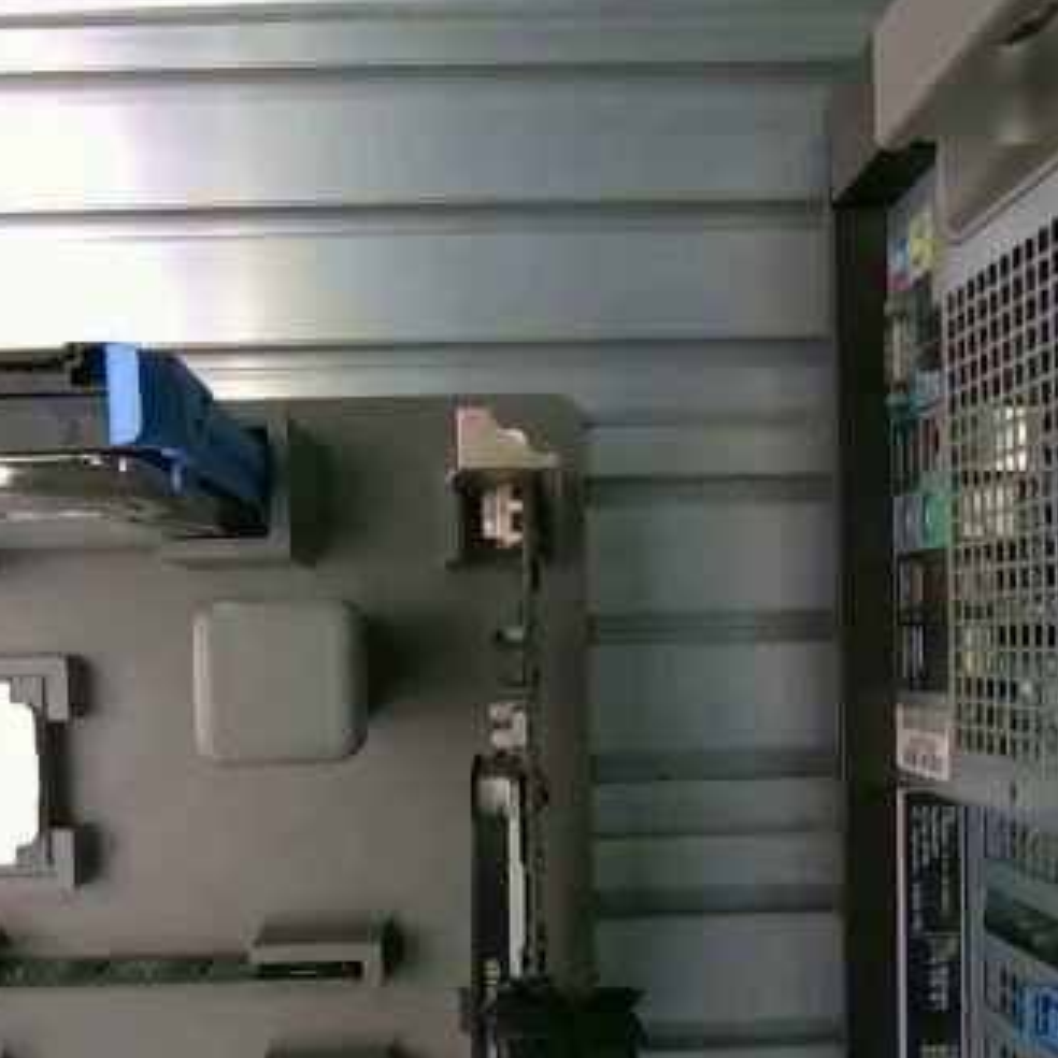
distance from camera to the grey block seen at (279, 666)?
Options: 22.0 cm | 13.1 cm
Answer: 22.0 cm
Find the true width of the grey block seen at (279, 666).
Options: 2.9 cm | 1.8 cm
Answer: 2.9 cm
